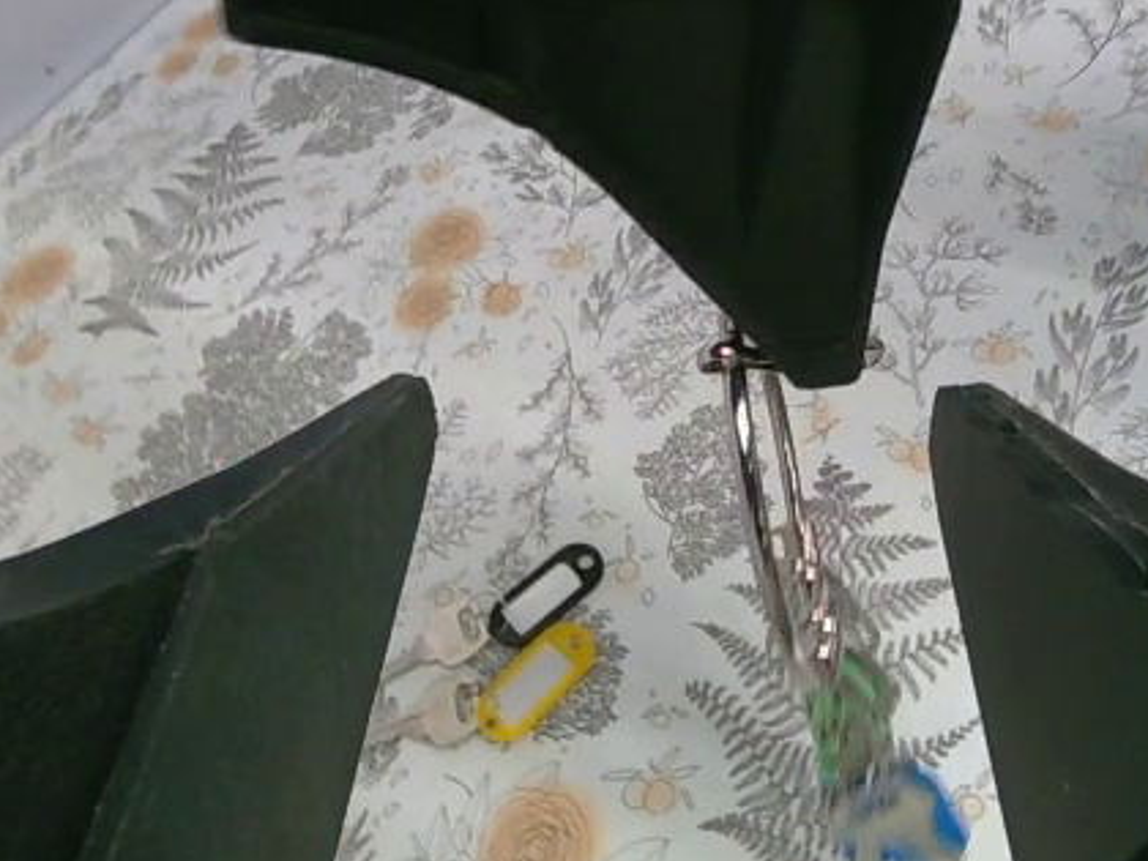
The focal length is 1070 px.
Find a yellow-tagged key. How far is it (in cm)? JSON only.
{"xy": [553, 662], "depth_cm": 38.1}
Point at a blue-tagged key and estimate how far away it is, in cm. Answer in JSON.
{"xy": [911, 845], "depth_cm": 30.9}
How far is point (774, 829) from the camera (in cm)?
33.5
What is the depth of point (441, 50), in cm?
13.8
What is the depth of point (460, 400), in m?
0.467
